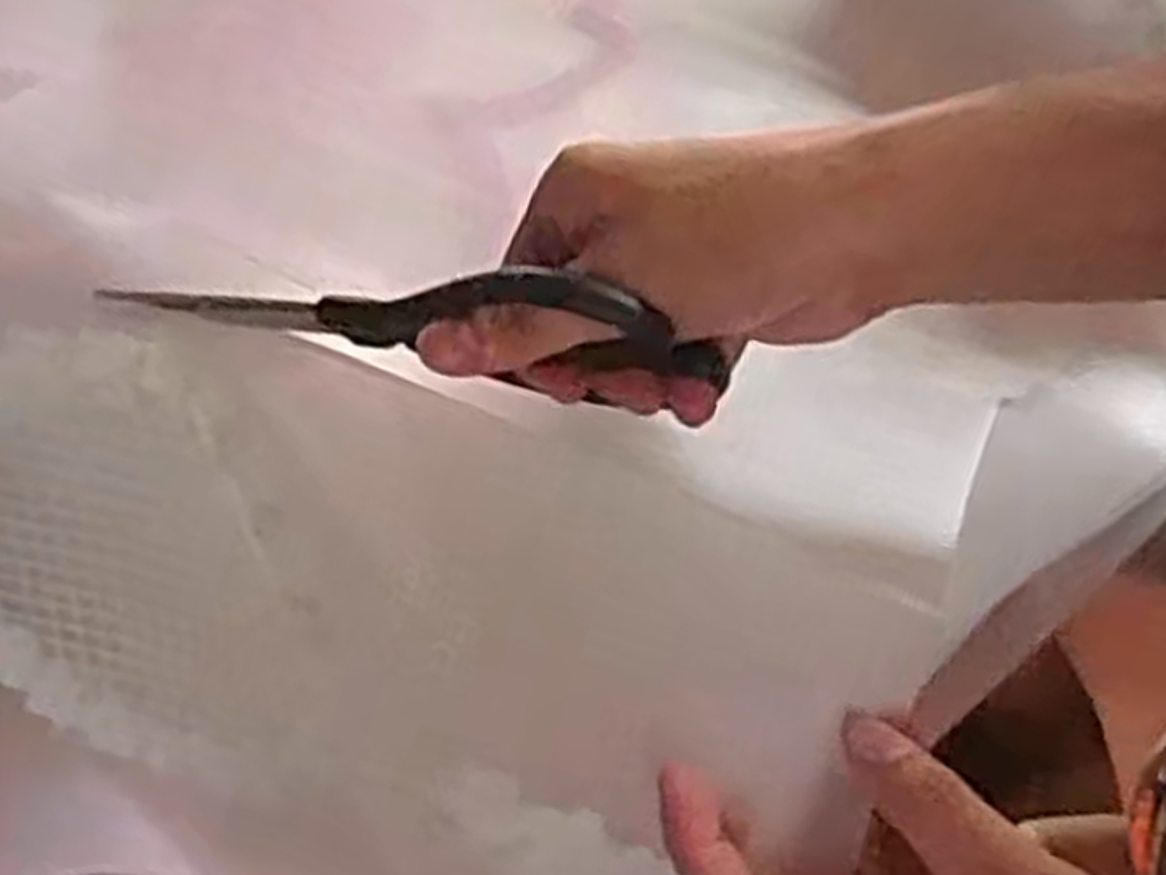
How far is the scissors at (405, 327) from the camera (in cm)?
39.2
